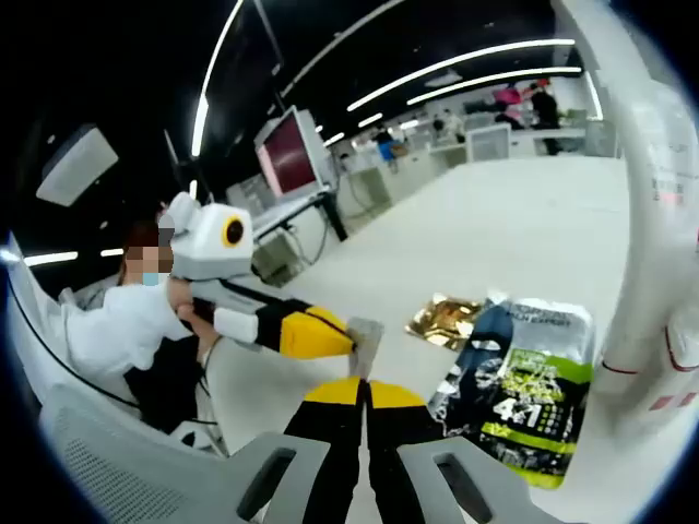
Q: Is pixel (376,241) nearer the camera than pixel (233,242), or is it the reverse?
A: Pixel (233,242)
Q: In this photo, does the sachet located at (365,332) lie less than 30 cm from the point the shot was taken from? Reply YES or NO.
A: YES
Q: Is pixel (441,149) located more distant from the camera compared to the green pouch located at (525,404)? Reply YES or NO.
A: YES
Q: I want to know how far pixel (401,90) is from the camera.
A: Around 339.6 cm
Q: How far is pixel (500,298) from where the picture was taken?
A: Around 20.3 cm
Q: Could you estimate how far pixel (470,86) is from the camera?
A: Around 280.6 cm
Q: Can you estimate how far the sachet located at (365,332) is from pixel (541,270)?
A: Around 21.4 cm
Q: How far into the scene is pixel (541,270), counting from the camera?
A: Around 20.8 cm
